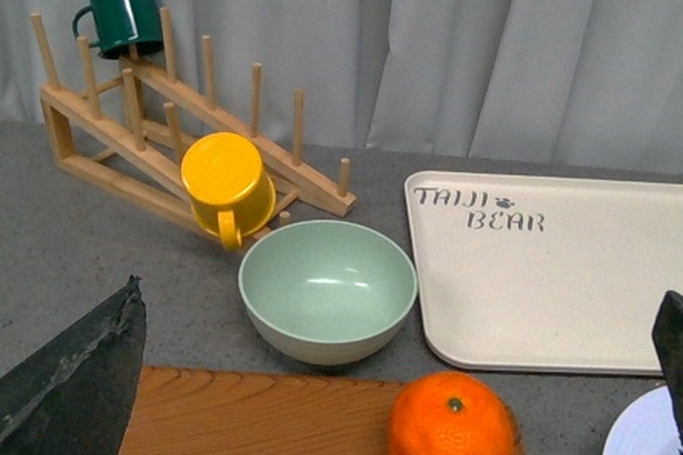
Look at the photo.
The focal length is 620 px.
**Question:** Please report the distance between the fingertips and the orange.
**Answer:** 26.2 cm.

